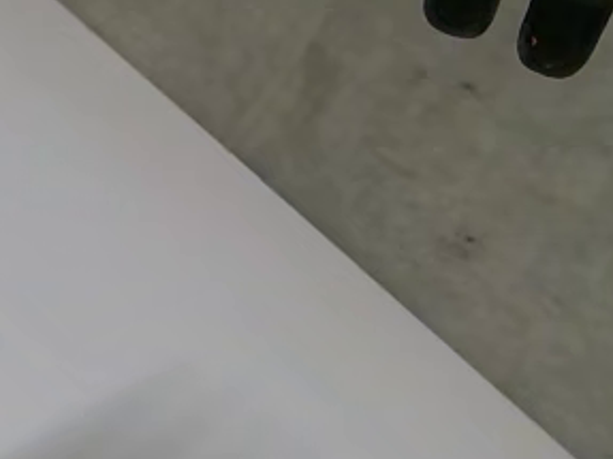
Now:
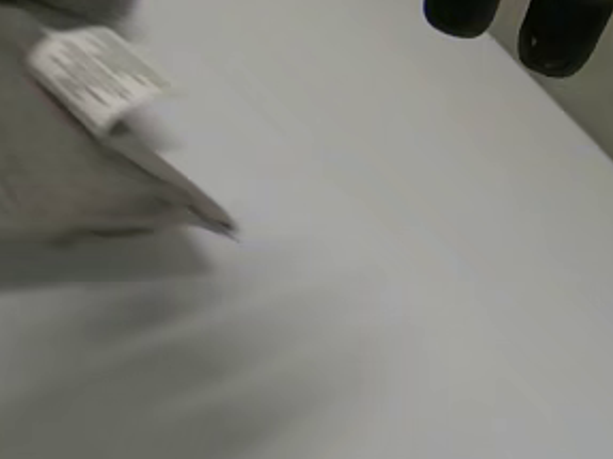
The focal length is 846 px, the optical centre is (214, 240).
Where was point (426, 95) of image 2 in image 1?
[154, 208]
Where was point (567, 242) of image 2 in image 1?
[294, 330]
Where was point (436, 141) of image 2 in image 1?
[166, 252]
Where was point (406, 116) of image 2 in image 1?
[135, 232]
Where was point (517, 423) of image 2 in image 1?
out of view
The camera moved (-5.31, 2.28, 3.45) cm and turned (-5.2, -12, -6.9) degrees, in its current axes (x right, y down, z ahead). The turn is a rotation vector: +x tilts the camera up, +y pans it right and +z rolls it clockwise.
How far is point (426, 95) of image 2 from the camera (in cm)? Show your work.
Match in image 1: (154, 208)
Lens distortion: small
With the camera's turn undone = (154, 208) rotated by (5.2, 12, 6.9) degrees = (341, 134)
Disparity in x = 341 - 426 = -85 px
Pixels from centre = 341 - 214 = 127 px
Depth = (focal length × move right - pixels from centre × move ahead) / disparity = (846 × (-5.31) - 127 × 3.45) / (-85) = (-4492.26 - 438.15) / (-85) = -4930.41 / (-85) = 58.0 cm
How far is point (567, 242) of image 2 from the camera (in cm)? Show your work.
Match in image 1: (294, 330)
Lens distortion: small
With the camera's turn undone = (294, 330) rotated by (5.2, 12, 6.9) degrees = (470, 275)
Disparity in x = 470 - 567 = -97 px
Pixels from centre = 470 - 214 = 256 px
Depth = (focal length × move right - pixels from centre × move ahead) / disparity = (846 × (-5.31) - 256 × 3.45) / (-97) = (-4492.26 - 883.2) / (-97) = -5375.46 / (-97) = 55.4 cm
